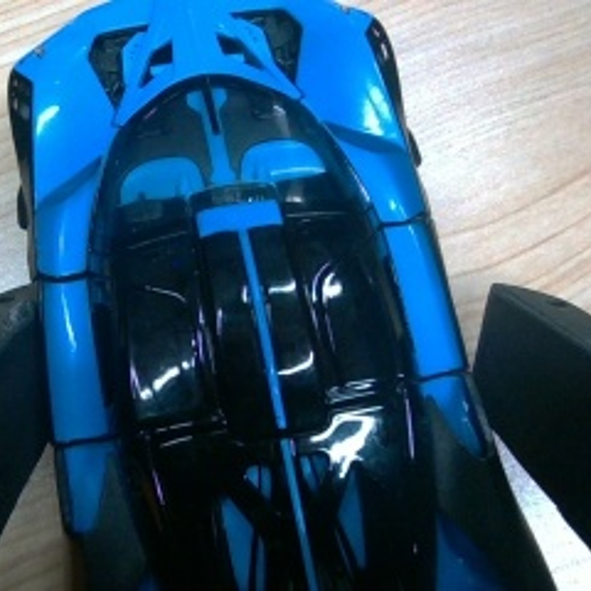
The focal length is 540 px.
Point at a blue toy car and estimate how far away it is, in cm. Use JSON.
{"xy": [277, 461], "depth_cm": 7.0}
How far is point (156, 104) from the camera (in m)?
0.084
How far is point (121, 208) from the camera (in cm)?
8.0
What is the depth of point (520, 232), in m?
0.109
